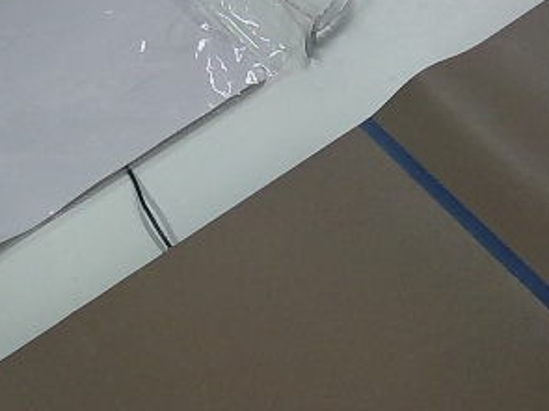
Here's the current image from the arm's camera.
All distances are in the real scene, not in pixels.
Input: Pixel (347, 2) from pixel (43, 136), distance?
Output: 29.7cm
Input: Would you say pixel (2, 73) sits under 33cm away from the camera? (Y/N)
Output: N
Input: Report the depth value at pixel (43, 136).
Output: 76.6cm
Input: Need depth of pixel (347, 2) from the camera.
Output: 79.1cm
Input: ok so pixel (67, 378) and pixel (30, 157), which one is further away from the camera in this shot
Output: pixel (30, 157)
